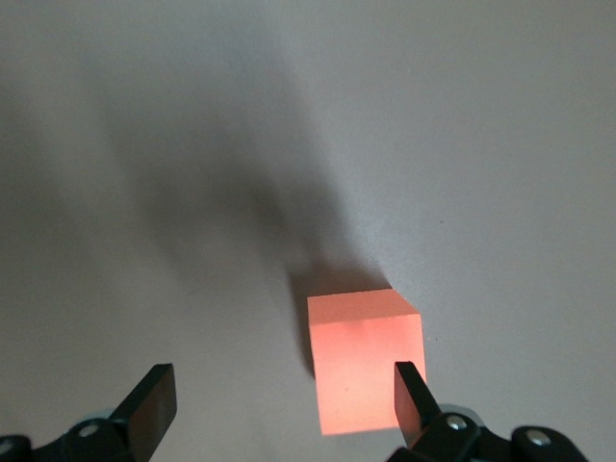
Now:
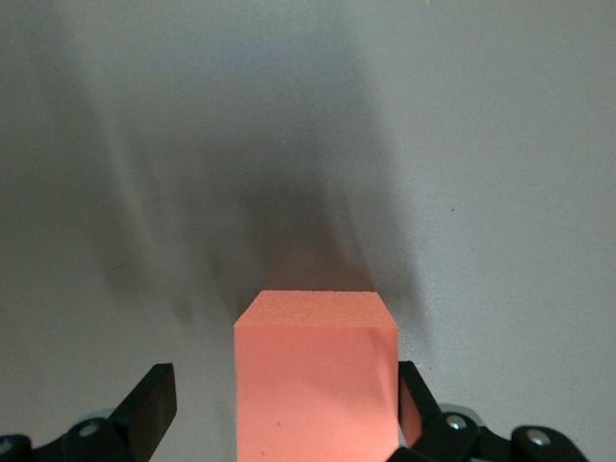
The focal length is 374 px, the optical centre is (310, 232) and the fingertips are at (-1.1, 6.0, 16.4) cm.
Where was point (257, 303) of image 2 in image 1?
[312, 308]
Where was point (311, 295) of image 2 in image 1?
[347, 297]
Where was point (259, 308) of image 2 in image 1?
[316, 311]
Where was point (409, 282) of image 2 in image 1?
[415, 278]
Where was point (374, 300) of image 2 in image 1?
[395, 295]
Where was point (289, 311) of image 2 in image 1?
[339, 310]
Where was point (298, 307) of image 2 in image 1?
[344, 307]
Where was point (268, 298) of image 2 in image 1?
[317, 303]
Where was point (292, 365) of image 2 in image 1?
[351, 349]
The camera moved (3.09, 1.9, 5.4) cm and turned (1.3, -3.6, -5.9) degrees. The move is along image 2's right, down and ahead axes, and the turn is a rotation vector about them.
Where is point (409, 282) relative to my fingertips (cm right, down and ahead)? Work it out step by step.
Same point in image 1: (415, 278)
Lens distortion: small
Corrected for the turn = (415, 278) rotated by (-1.3, 3.6, 5.9) degrees = (435, 300)
Disparity in x = 435 - 409 = 26 px
Pixels from centre = 435 - 310 = 125 px
Depth = (focal length * move right - pixels from centre * move ahead) / disparity = (374 * 3.09 - 125 * 5.4) / 26 = (1155.66 - 675) / 26 = 480.66 / 26 = 18.5 cm
Right of the camera = (x - centre x) * depth / focal length = (409 - 310) * 18.5 / 374 = 4.9 cm
Down from the camera = (y - centre y) * depth / focal length = (282 - 232) * 18.5 / 374 = 2.5 cm
From the fingertips = (right, down, depth) - fingertips = (4.9, 2.5, 18.5) - (-1.1, 6.0, 16.4) = (6.0, -3.5, 2.1) cm
Is that point where the fingertips would close? no
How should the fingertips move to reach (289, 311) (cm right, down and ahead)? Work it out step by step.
Same point in image 1: (339, 310)
Lens distortion: small
Corrected for the turn = (339, 310) rotated by (-1.3, 3.6, 5.9) degrees = (354, 323)
Disparity in x = 354 - 289 = 65 px
Pixels from centre = 354 - 310 = 44 px
Depth = (focal length * move right - pixels from centre * move ahead) / disparity = (374 * 3.09 - 44 * 5.4) / 65 = (1155.66 - 237.6) / 65 = 918.06 / 65 = 14.1 cm
Right of the camera = (x - centre x) * depth / focal length = (289 - 310) * 14.1 / 374 = -0.8 cm
Down from the camera = (y - centre y) * depth / focal length = (311 - 232) * 14.1 / 374 = 3.0 cm
From the fingertips = (right, down, depth) - fingertips = (-0.8, 3.0, 14.1) - (-1.1, 6.0, 16.4) = (0.3, -3.0, -2.3) cm
Is that point where the fingertips would close? no
